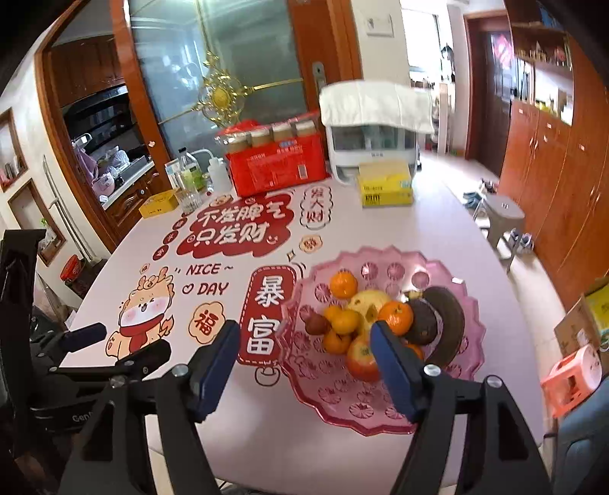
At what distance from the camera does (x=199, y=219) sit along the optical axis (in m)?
0.662

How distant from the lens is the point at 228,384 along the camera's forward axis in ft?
1.000

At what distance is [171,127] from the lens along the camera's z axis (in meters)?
0.703

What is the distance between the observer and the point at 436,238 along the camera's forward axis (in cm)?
44.7

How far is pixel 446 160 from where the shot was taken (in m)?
2.338

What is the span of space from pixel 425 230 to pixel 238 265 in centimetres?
41.8

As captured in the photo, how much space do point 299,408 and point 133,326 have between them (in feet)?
1.329

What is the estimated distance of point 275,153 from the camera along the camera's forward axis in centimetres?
61.1

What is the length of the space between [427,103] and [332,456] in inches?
29.09

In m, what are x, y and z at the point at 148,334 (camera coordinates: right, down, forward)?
(-0.324, 0.149, 0.386)

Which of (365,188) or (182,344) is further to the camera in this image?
(365,188)

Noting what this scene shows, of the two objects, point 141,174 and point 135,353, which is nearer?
point 135,353

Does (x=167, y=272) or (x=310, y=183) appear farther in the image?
(x=310, y=183)

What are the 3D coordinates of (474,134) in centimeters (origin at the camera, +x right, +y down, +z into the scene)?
(220.1, -165.5, 208.6)

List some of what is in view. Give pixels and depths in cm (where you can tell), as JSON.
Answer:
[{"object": "red apple", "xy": [361, 356], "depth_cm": 25.7}, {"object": "yellow tissue box", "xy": [386, 184], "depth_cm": 52.1}, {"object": "yellow pear", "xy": [367, 300], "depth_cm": 30.1}, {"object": "grey stool", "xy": [502, 217], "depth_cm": 91.9}, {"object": "blackened banana", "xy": [445, 327], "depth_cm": 25.2}, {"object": "pink scalloped glass fruit plate", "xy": [342, 399]}]

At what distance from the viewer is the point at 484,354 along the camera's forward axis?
0.853 feet

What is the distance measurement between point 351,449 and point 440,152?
11.083 ft

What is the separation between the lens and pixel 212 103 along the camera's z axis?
64.0 cm
